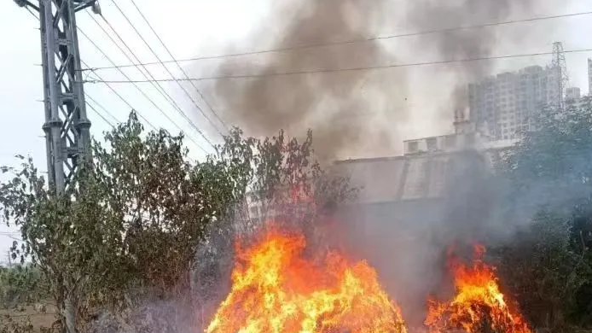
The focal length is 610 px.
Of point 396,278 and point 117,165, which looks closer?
point 117,165

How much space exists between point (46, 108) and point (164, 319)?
475 cm

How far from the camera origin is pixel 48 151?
11909 millimetres

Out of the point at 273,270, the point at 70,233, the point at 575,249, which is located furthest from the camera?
the point at 575,249

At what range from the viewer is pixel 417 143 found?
15.6 m

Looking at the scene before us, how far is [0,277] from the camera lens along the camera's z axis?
10252 mm

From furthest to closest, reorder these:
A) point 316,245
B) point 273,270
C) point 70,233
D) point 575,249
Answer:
point 575,249
point 316,245
point 273,270
point 70,233

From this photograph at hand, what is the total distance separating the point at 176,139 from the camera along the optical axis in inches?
426

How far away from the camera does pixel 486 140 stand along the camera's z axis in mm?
16969

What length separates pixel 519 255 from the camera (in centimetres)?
1507

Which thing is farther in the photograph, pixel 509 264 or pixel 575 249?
pixel 575 249

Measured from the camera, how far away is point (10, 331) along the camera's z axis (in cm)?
998

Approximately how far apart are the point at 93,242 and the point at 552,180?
1284 centimetres

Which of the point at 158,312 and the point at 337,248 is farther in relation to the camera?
the point at 337,248

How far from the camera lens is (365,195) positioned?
16916 millimetres

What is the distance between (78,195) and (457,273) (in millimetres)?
8873

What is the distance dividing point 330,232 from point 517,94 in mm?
6689

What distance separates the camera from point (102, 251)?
394 inches

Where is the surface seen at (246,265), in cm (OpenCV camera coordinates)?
(-100, 203, 1245)

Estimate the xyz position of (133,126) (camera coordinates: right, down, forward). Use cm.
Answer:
(-275, -66, 1051)

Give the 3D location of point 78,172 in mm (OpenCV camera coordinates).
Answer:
(-3748, 119, 10699)

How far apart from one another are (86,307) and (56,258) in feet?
3.79

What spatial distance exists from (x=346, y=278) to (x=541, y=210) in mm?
6670
